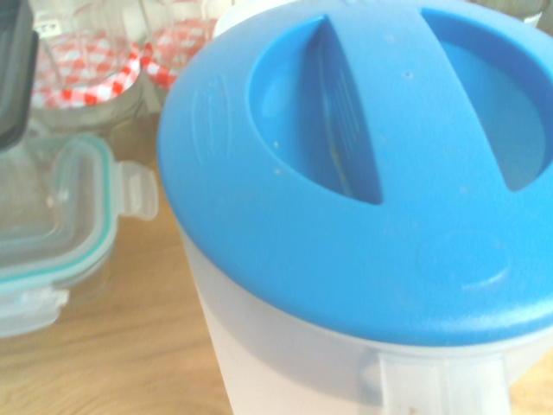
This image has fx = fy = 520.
The depth of the surface at <172, 380> is 304 mm.
From where the picture was taken, the surface at <41, 349> is about 318 mm away.
Looking through the camera, the surface at <122, 371> is about 308 mm away.
Measured from the camera, the surface at <40, 346> is 320 mm away.
